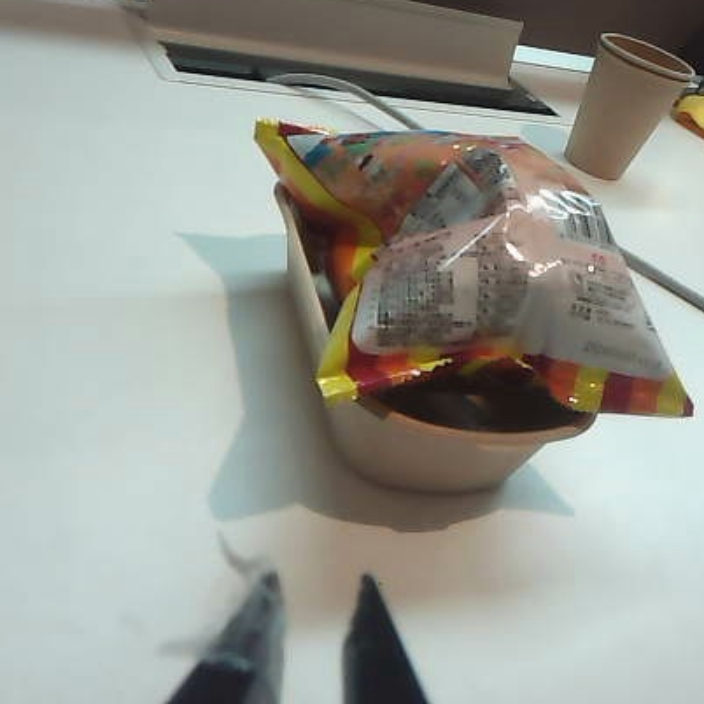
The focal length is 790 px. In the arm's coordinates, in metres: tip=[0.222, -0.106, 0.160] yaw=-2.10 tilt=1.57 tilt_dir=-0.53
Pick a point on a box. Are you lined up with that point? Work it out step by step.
Box: pixel (431, 440)
Going straight down, the gripper lands: below the image
Error right in the image ≈ 0.045 m
Error up in the image ≈ 0.147 m
Image right, in the arm's axes = (cos(yaw), sin(yaw)) = (cos(-2.10), sin(-2.10)) = (-0.505, -0.863)
Image up, in the arm's axes = (-sin(yaw), cos(yaw)) = (0.863, -0.505)
Move = error right × image right + error up × image up = 0.045 × (-0.505, -0.863) + 0.147 × (0.863, -0.505) = (0.104, -0.113) m
Target = tip + move = (0.222, -0.106) + (0.104, -0.113) = (0.326, -0.219) m
Distance to move = √(0.104² + (-0.113)²) = 0.154 m
Lined up (within 0.02 m)? 0.154 ≥ 0.02, so no
